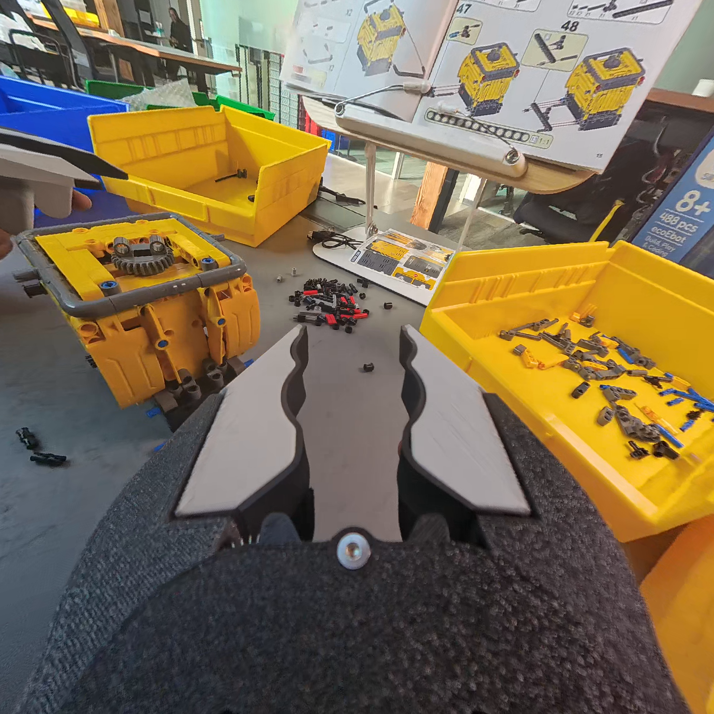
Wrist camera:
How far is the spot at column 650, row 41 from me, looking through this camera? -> 23.9 cm
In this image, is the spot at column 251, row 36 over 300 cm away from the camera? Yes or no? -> Yes
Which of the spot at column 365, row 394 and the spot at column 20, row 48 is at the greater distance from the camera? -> The spot at column 20, row 48
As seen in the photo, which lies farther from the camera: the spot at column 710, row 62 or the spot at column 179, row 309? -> The spot at column 710, row 62
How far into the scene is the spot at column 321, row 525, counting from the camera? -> 17.8 cm
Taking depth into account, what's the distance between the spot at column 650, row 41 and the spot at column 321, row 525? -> 43.8 cm
